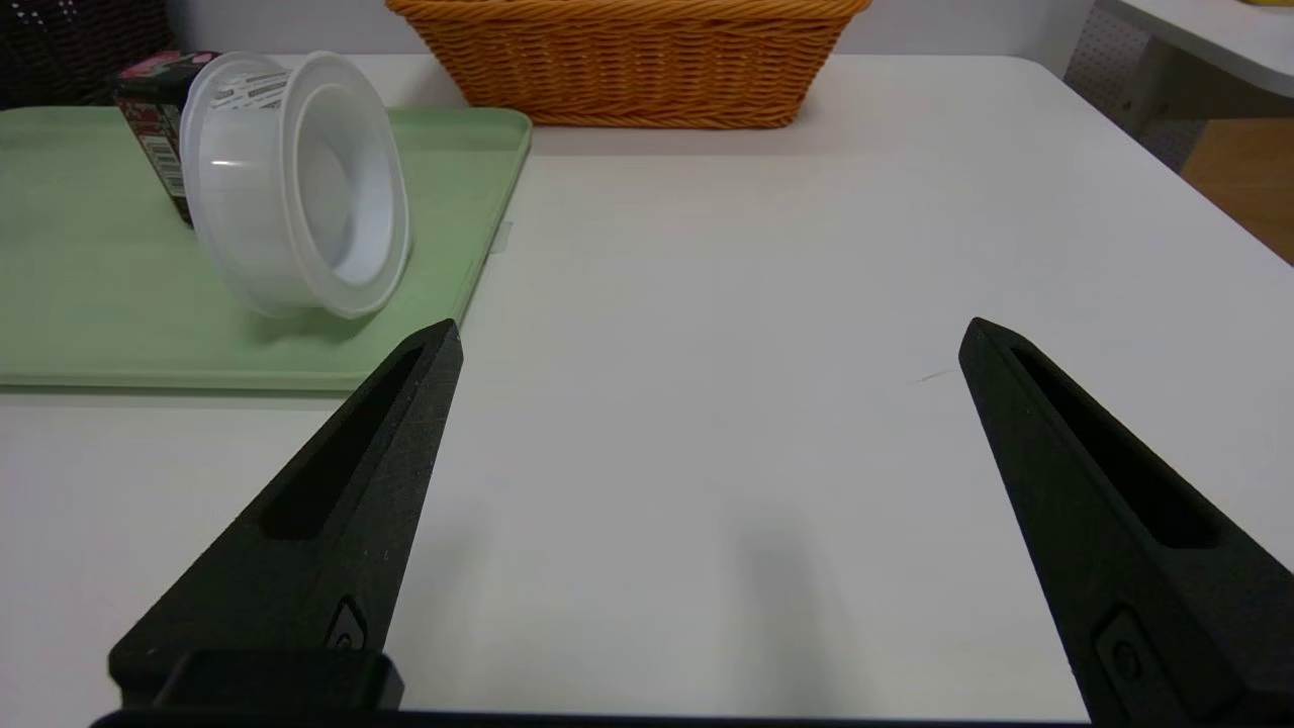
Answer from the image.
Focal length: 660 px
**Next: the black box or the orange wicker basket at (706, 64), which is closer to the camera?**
black box

